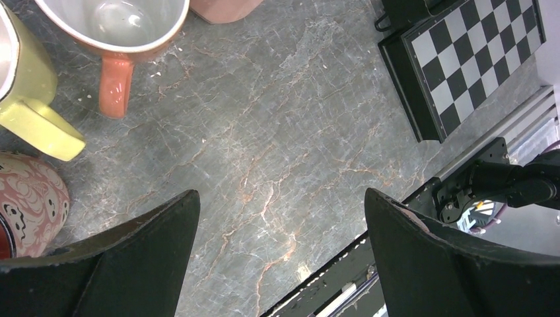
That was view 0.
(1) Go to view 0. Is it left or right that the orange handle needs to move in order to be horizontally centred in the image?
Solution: right
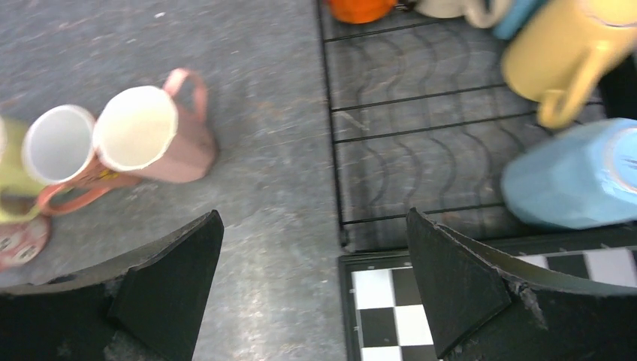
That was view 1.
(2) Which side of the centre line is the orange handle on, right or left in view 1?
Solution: left
